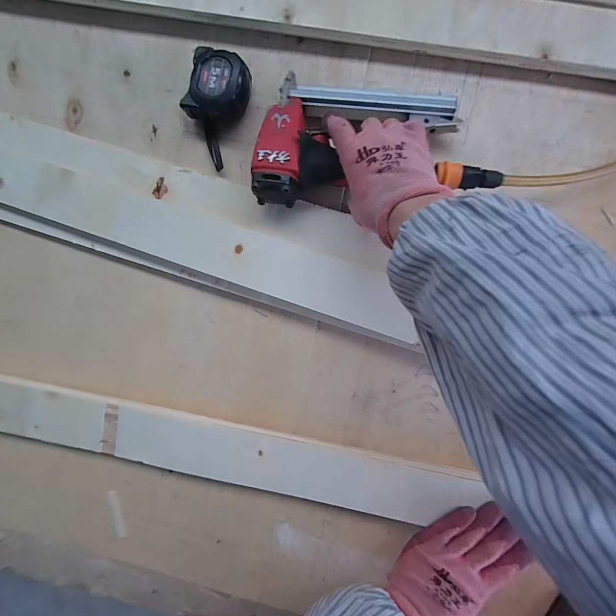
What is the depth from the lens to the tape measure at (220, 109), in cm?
35.3
